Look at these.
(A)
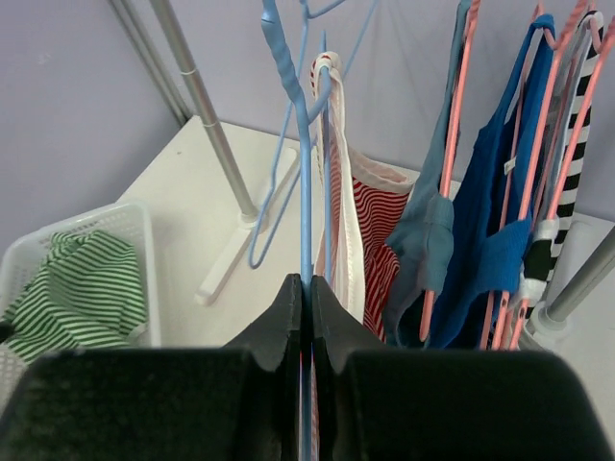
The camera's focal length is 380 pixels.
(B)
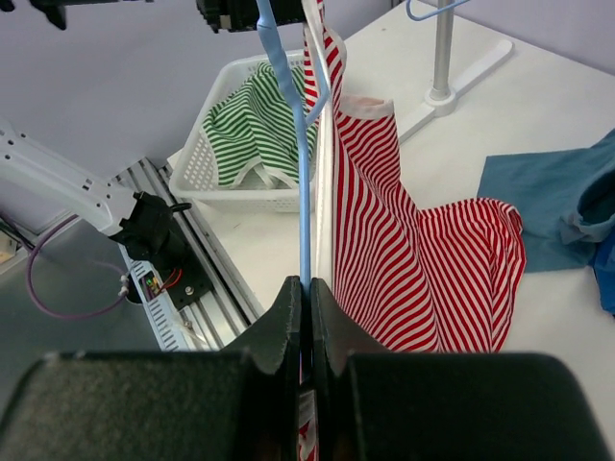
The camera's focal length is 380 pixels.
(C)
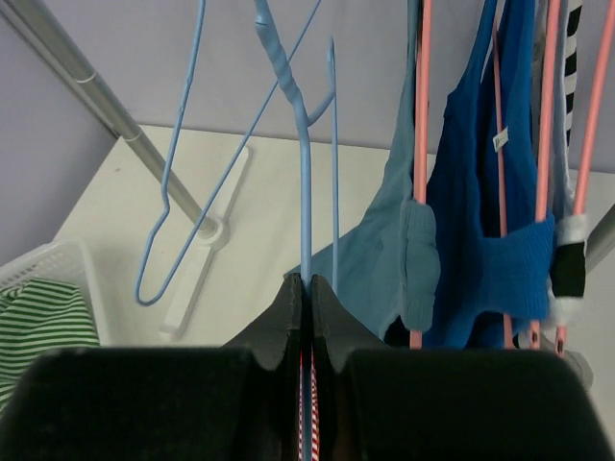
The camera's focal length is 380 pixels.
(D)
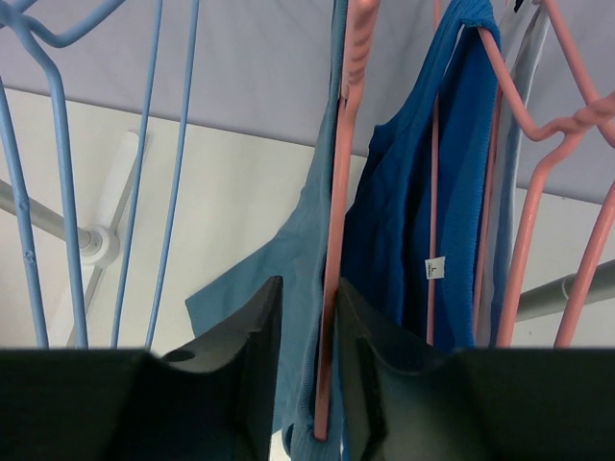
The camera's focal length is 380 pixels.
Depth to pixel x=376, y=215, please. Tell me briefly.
From the viewpoint of this photo, pixel x=376, y=215 is 34 cm away.
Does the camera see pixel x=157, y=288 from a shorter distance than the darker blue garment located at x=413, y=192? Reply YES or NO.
NO
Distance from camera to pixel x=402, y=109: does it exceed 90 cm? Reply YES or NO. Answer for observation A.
NO
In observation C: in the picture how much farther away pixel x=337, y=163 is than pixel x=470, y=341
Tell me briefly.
The camera's distance to pixel x=337, y=163 is greater than its distance to pixel x=470, y=341 by 36 cm.
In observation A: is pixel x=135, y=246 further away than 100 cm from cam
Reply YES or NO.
NO
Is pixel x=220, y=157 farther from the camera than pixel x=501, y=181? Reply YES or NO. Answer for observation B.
YES
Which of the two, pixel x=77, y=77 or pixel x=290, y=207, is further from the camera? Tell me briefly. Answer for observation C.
Looking at pixel x=77, y=77 and pixel x=290, y=207, the one further back is pixel x=290, y=207.
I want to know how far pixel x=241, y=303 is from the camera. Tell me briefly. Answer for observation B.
The z-distance from the camera to pixel x=241, y=303 is 59 cm.
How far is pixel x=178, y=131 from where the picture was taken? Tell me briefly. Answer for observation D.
Pixel x=178, y=131 sits 60 cm from the camera.
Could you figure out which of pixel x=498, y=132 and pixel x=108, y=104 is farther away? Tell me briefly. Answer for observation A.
Of pixel x=498, y=132 and pixel x=108, y=104, the one with the larger depth is pixel x=108, y=104.
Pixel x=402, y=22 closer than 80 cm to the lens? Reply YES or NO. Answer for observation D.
YES
